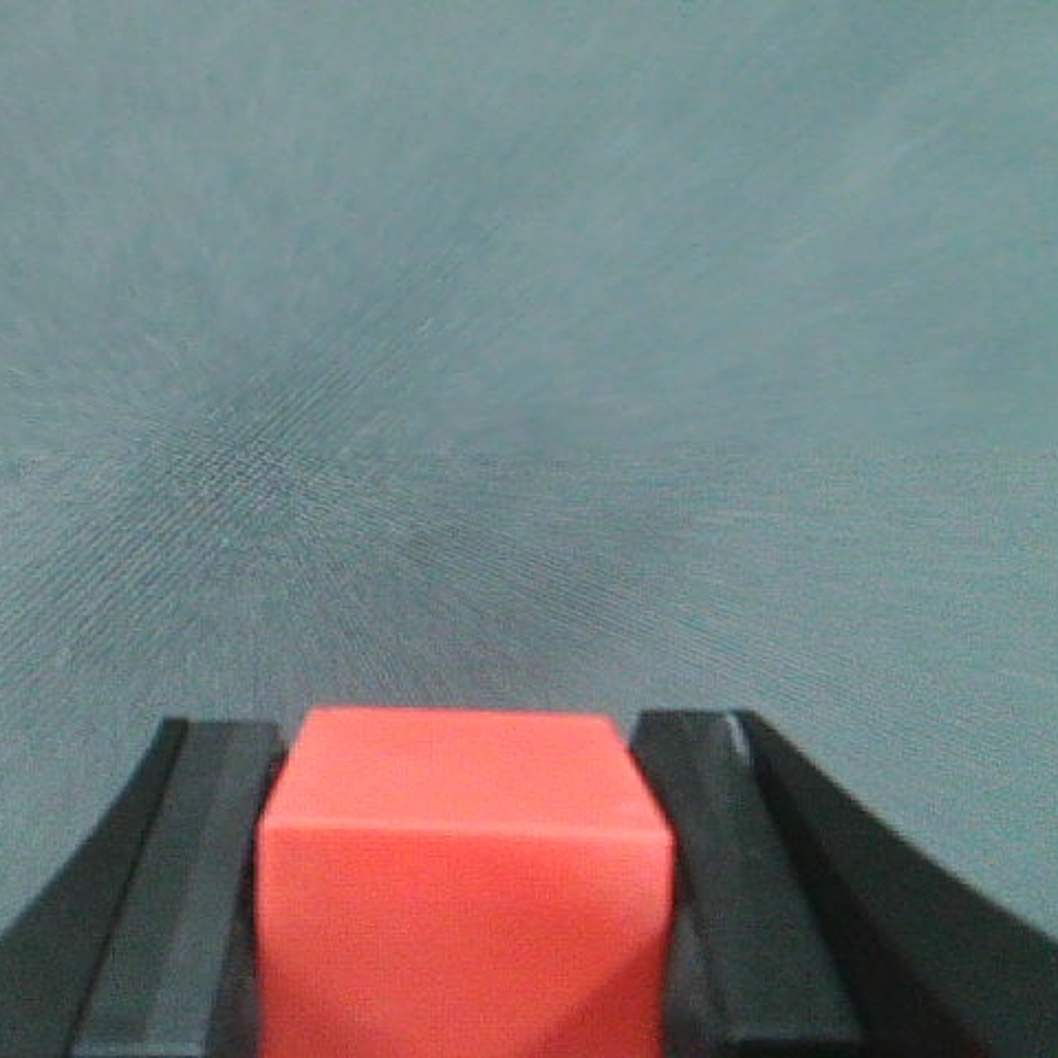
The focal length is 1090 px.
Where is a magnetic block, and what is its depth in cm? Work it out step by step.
Pixel: (466, 880)
Edges: (256, 882), (673, 882)
Size in the image = 673 - 256 = 417 px
Actual size ≈ 3.4 cm
Distance from the camera = focal length × actual size / size in the image = 1090 × 3.4 / 417 = 8.9 cm
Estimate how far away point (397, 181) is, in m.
0.279
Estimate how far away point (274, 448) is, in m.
0.253
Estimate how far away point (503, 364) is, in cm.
26.3
